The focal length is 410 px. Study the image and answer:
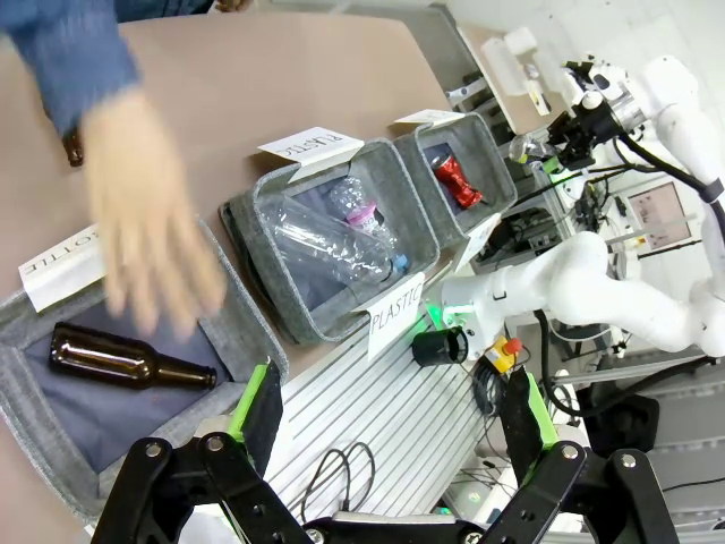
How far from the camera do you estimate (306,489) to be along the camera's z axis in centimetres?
50.4

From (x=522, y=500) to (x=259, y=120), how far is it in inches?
22.52

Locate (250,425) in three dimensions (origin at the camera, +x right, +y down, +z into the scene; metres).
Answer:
(-0.036, 0.040, 0.116)

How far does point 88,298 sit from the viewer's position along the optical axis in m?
0.353

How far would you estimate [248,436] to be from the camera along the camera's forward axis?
0.369ft

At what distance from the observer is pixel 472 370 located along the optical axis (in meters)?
0.806

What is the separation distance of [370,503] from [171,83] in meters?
0.658

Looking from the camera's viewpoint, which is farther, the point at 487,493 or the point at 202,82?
the point at 487,493

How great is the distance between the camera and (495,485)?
0.737 metres

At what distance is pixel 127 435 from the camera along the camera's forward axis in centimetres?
36.0

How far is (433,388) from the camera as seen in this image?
28.38 inches

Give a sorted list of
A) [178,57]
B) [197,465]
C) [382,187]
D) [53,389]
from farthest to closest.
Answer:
1. [382,187]
2. [178,57]
3. [53,389]
4. [197,465]

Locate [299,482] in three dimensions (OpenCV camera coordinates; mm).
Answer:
(-95, 252, 502)

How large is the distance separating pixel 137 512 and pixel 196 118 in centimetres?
50.1

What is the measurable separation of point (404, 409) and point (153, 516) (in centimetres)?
60.9

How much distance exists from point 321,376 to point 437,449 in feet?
0.886

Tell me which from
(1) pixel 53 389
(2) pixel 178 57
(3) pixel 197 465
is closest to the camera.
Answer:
(3) pixel 197 465

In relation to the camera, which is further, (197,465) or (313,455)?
(313,455)

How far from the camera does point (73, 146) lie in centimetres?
34.5

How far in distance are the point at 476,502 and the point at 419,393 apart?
26.3 cm

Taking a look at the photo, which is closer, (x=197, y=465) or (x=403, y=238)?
(x=197, y=465)

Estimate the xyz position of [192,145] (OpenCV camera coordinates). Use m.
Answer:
(-0.219, -0.181, 0.448)

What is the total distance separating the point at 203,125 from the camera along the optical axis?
465 mm
